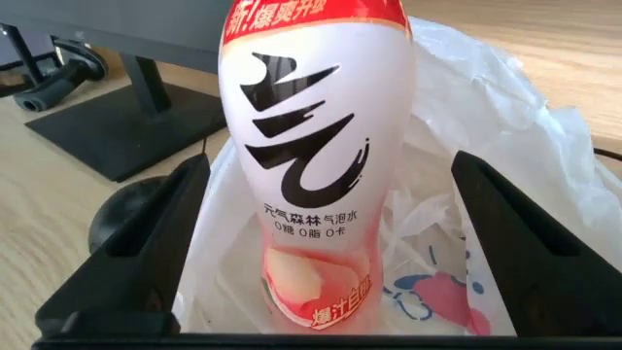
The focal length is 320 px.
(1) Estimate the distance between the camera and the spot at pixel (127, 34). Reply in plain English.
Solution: The spot at pixel (127, 34) lies at roughly 290 mm from the camera.
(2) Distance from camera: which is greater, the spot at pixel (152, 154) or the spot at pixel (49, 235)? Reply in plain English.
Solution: Ranking the spot at pixel (152, 154) and the spot at pixel (49, 235) by depth, the farther comes out as the spot at pixel (152, 154).
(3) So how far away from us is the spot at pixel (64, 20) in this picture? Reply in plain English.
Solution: The depth of the spot at pixel (64, 20) is 342 mm.
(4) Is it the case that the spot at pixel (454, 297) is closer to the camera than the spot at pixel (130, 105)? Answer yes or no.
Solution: yes
